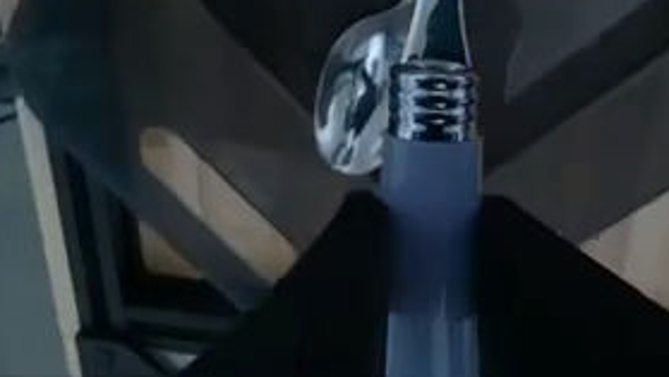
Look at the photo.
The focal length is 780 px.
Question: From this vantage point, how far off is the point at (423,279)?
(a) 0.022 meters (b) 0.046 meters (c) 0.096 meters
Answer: (c)

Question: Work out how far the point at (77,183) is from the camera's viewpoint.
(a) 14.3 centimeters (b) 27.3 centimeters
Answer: (b)

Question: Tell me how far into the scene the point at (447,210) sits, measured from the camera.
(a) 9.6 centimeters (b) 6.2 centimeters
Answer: (a)

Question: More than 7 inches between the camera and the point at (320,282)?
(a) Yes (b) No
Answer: (b)

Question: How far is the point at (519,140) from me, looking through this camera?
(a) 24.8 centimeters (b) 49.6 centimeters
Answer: (a)

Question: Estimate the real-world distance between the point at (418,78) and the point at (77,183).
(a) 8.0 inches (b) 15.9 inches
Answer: (a)

